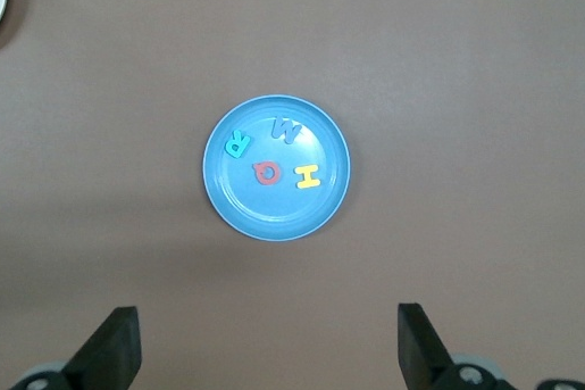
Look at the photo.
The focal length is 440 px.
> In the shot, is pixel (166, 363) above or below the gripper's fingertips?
below
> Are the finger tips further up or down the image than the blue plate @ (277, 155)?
down
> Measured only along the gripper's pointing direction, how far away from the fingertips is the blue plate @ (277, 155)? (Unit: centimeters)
44.8
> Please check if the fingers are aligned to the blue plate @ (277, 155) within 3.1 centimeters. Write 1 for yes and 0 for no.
1
